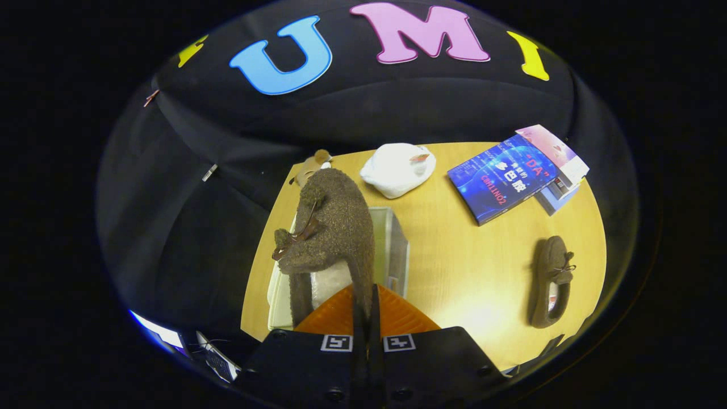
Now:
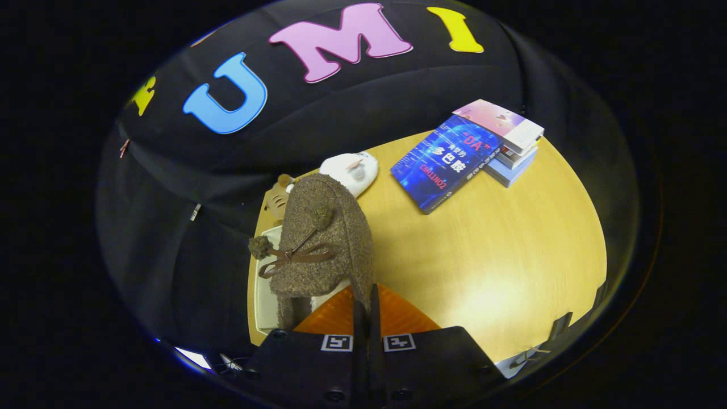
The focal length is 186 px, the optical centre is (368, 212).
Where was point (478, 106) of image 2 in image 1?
[538, 131]
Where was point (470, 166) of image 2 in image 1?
[530, 189]
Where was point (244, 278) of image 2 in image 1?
[249, 254]
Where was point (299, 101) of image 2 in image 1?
[363, 78]
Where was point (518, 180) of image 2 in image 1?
[560, 211]
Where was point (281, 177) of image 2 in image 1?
[319, 152]
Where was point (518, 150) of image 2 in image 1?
[568, 184]
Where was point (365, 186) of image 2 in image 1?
[419, 183]
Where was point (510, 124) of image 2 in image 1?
[565, 157]
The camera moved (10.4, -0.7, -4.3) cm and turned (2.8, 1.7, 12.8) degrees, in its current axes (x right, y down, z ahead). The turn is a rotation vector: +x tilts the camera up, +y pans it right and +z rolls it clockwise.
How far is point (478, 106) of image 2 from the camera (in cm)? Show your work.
Same point in image 1: (538, 131)
Lens distortion: too large to triangulate
Depth ≈ 41.6 cm
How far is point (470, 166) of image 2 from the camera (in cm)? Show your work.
Same point in image 1: (530, 189)
Lens distortion: too large to triangulate
Depth ≈ 35.7 cm
